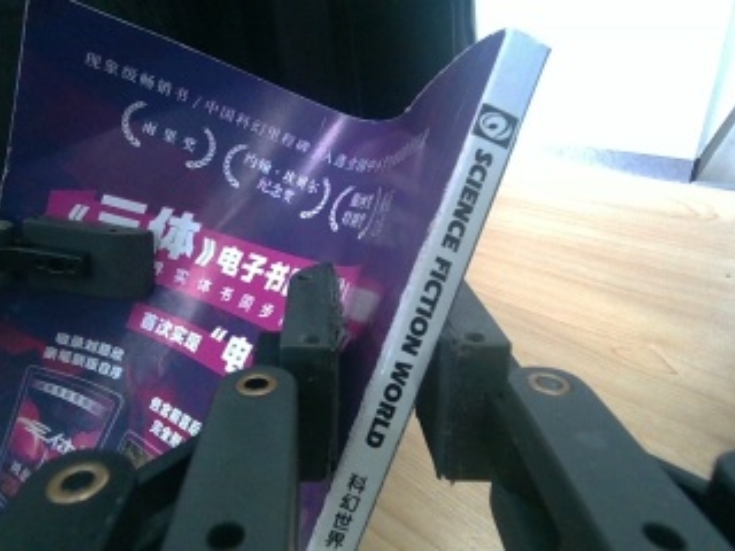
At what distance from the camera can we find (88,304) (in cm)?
16.6

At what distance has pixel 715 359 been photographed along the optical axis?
0.28m

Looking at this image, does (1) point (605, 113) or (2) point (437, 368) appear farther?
(1) point (605, 113)

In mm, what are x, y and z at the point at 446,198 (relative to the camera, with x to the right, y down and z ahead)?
(11, -10, 69)

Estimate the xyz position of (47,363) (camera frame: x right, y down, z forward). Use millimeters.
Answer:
(-113, 31, 166)

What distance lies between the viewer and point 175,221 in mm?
168

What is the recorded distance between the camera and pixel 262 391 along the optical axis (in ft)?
0.21

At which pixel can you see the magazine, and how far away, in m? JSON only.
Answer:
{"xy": [164, 173], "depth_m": 0.167}

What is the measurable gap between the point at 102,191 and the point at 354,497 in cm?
14.1

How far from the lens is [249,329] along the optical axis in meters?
0.17

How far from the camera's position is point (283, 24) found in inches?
56.03

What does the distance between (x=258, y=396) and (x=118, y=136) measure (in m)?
0.14

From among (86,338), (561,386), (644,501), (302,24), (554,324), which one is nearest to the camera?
(644,501)

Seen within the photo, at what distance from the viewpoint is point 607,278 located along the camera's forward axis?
0.34 m

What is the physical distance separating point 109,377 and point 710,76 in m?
1.77

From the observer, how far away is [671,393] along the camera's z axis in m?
0.26

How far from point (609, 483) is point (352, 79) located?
158.8 cm

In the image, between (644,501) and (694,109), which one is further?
(694,109)
